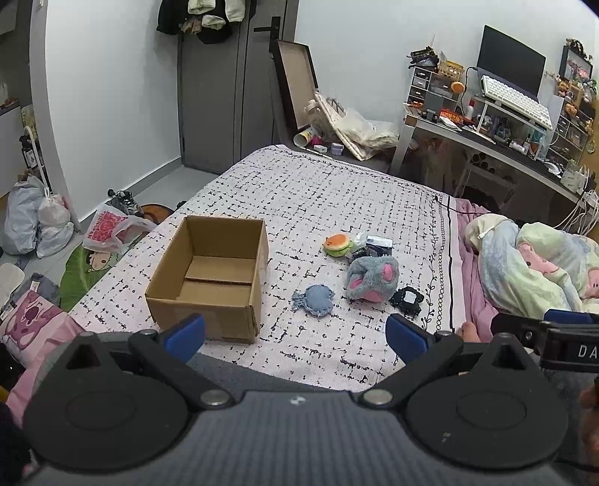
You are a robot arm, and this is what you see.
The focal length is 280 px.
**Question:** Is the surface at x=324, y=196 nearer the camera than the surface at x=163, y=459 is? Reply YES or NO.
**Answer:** NO

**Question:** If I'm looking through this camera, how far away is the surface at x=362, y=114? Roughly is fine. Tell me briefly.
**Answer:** Close to 48 in.

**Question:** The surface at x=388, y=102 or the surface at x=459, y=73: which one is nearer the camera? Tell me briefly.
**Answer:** The nearer one is the surface at x=459, y=73.

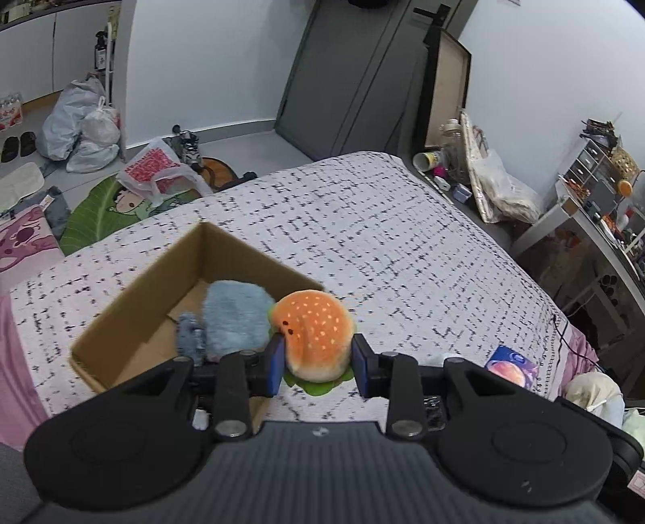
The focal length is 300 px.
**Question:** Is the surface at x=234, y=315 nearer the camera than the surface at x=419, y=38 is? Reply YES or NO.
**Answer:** YES

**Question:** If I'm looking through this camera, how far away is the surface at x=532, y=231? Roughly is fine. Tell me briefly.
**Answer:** Close to 27 in.

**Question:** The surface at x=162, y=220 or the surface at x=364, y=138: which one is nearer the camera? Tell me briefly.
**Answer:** The nearer one is the surface at x=162, y=220.

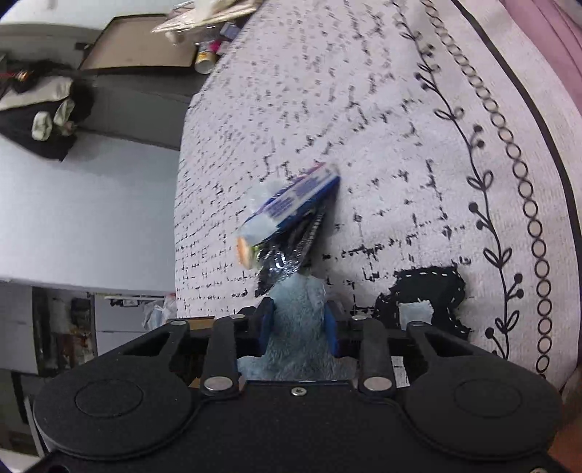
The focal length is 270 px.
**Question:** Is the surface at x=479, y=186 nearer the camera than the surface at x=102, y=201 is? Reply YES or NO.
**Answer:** YES

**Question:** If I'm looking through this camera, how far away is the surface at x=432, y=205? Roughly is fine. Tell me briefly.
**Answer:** Close to 6 in.

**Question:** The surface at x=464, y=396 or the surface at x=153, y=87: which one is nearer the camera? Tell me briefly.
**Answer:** The nearer one is the surface at x=464, y=396.

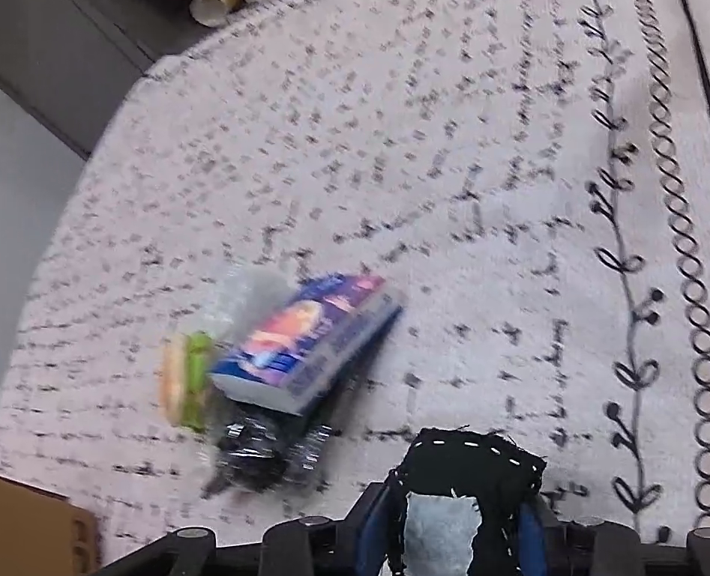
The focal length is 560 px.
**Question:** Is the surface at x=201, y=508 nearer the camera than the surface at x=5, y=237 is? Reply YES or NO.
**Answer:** YES

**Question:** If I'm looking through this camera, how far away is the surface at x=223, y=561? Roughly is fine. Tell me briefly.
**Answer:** Close to 3 in.

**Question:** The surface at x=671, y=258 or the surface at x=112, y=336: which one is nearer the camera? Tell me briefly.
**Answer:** The nearer one is the surface at x=671, y=258.

